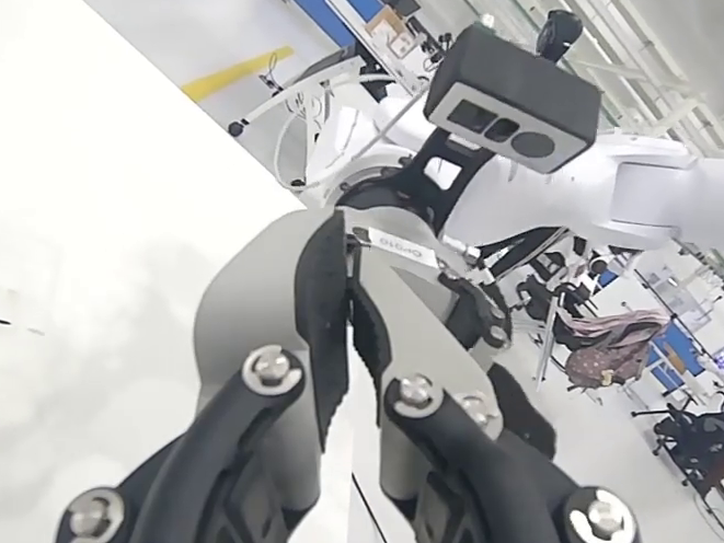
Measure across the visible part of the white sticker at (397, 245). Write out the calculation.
Real span ≈ 3.6 cm
Edge pixels: (368, 235), (438, 261)
Span in pixels = √((438 − 368)² + (261 − 235)²) = 75 px
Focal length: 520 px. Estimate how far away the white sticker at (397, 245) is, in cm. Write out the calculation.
Distance = focal length × real span / span in pixels = 520 × 3.6 / 75 = 25.0 cm
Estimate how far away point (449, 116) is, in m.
0.215
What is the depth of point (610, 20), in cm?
542.8
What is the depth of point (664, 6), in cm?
516.4
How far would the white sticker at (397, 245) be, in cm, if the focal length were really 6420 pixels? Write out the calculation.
Distance = focal length × real span / span in pixels = 6420 × 3.6 / 75 = 308.2 cm
